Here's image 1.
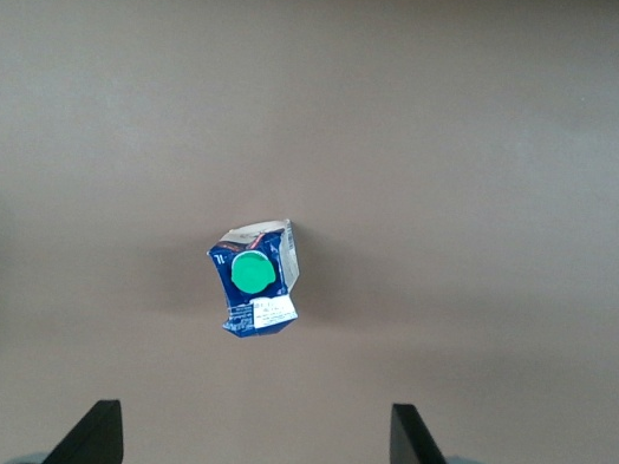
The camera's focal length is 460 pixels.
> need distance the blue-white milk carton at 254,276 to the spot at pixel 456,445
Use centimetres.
40 centimetres.
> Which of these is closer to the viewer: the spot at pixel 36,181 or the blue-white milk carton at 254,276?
The blue-white milk carton at 254,276.
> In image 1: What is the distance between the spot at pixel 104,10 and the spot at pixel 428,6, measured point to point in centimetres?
37 centimetres.
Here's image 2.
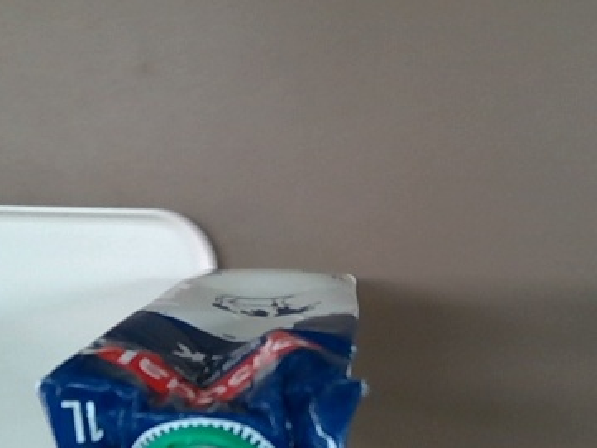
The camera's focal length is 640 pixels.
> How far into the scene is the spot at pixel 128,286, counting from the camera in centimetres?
35 centimetres.
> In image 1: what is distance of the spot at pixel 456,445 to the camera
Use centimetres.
59 centimetres.
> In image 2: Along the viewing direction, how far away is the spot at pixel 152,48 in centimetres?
35 centimetres.
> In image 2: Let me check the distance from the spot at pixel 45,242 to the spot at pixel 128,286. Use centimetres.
5 centimetres.
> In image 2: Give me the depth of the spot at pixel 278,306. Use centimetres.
19 centimetres.
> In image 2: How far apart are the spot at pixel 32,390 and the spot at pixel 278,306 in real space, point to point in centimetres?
24 centimetres.
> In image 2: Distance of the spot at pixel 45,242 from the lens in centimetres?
35 centimetres.
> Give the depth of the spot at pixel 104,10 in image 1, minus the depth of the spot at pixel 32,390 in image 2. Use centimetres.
17 centimetres.
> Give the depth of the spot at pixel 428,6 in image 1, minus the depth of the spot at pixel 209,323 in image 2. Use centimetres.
39 centimetres.
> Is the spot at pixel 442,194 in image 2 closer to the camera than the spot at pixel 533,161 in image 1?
Yes.
